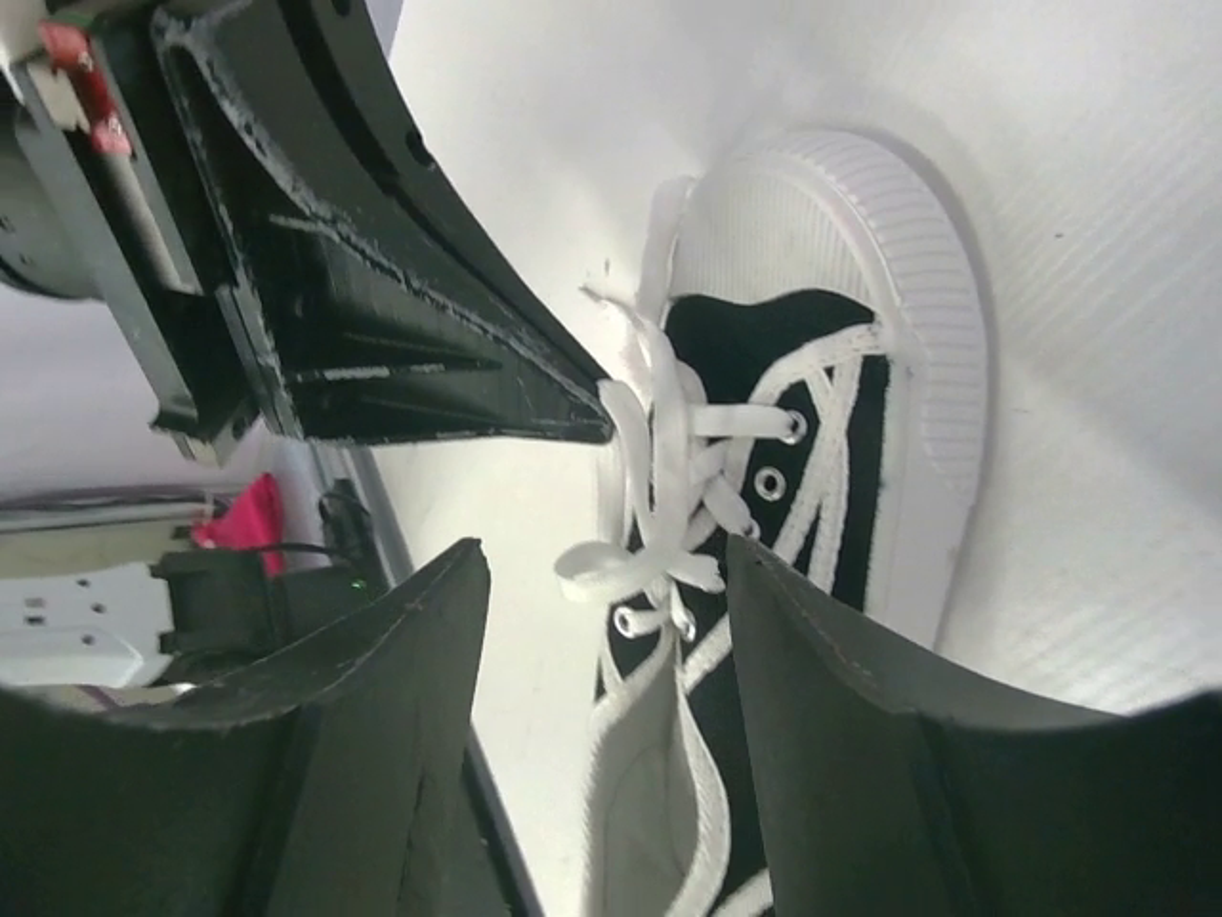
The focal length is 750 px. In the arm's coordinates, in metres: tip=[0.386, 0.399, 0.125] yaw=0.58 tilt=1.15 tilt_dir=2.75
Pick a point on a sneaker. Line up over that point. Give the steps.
Sneaker: at (808, 411)
Spot straight below the gripper: (802, 532)
Gap right in the picture ≈ 0.001 m
Gap up in the picture ≈ 0.031 m
Picture right, in the arm's axes = (cos(yaw), sin(yaw)) = (cos(0.58), sin(0.58)) = (0.836, 0.548)
Picture up, in the arm's axes = (-sin(yaw), cos(yaw)) = (-0.548, 0.836)
Move = gap right × picture right + gap up × picture up = 0.001 × (0.836, 0.548) + 0.031 × (-0.548, 0.836) = (-0.016, 0.026) m
New position = tip + move = (0.386, 0.399) + (-0.016, 0.026) = (0.370, 0.425) m
Distance to move = √((-0.016)² + 0.026²) = 0.031 m
Lined up before moving (within 0.02 m)? 0.031 ≥ 0.02, so no
